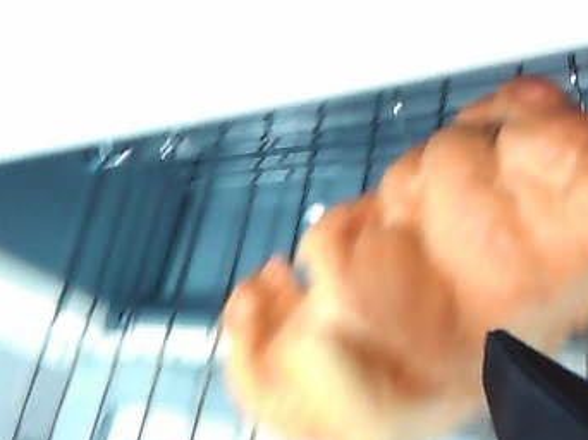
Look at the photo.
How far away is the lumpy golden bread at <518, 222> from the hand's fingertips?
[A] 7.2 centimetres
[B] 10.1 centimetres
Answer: [A] 7.2 centimetres
